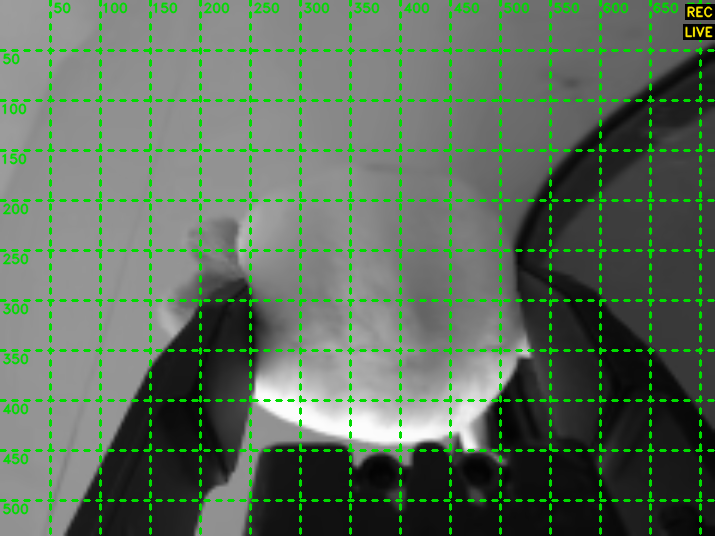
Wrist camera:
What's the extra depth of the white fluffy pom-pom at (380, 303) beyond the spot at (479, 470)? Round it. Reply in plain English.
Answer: The camera's distance to the white fluffy pom-pom at (380, 303) is greater than its distance to the spot at (479, 470) by 5cm.
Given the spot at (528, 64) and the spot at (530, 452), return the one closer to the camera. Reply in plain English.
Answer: Between the spot at (530, 452) and the spot at (528, 64), the nearer to the camera turns out to be the spot at (530, 452).
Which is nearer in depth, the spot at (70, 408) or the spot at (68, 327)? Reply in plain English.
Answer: Of the spot at (70, 408) and the spot at (68, 327), the camera is closer to the spot at (70, 408).
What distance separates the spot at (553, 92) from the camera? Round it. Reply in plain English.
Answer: The distance from the camera to the spot at (553, 92) is 19cm.
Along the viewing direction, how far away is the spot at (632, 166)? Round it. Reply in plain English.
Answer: The estimated depth of the spot at (632, 166) from the camera is 15cm.
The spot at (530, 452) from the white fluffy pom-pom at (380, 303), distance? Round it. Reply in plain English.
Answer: Measured in 3D, the distance from the spot at (530, 452) to the white fluffy pom-pom at (380, 303) is 6cm.
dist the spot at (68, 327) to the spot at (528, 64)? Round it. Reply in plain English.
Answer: The vector from the spot at (68, 327) to the spot at (528, 64) has a length of 43cm.
